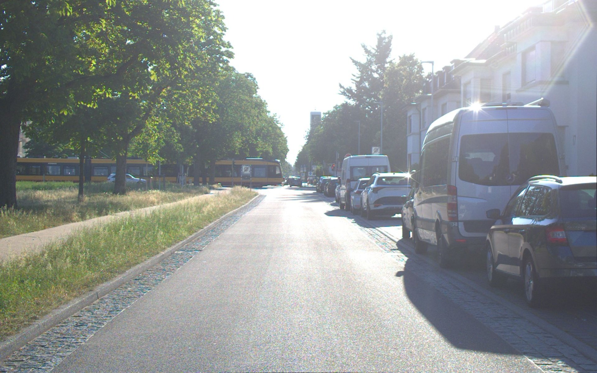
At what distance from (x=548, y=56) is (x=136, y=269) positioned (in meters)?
26.2

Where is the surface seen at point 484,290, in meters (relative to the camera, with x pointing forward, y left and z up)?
(14.42, -2.55, -1.44)

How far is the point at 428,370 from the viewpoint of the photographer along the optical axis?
807cm

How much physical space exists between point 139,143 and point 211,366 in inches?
1730

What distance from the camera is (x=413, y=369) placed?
8.16 m

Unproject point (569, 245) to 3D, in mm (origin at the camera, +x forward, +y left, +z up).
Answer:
(11352, -2908, -664)

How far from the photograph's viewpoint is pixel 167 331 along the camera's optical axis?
9.99 m

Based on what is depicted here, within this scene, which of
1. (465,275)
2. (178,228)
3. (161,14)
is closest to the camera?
(465,275)

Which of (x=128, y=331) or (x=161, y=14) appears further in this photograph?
(x=161, y=14)

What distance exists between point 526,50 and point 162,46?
1869cm

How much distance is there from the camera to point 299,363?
8356 mm

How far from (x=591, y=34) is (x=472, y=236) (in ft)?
74.6

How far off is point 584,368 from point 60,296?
584cm

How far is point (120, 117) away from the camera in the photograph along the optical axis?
133 feet

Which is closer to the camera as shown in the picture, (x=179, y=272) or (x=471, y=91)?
(x=179, y=272)

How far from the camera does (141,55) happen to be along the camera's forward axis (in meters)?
28.1

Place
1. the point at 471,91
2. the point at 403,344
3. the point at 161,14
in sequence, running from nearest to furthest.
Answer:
the point at 403,344
the point at 161,14
the point at 471,91

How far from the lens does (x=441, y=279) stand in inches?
635

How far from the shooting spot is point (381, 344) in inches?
371

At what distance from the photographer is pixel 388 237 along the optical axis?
27118mm

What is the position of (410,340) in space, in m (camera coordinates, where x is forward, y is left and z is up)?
(9.65, -1.03, -1.42)

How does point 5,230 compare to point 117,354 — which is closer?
point 117,354

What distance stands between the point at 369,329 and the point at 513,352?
5.35ft
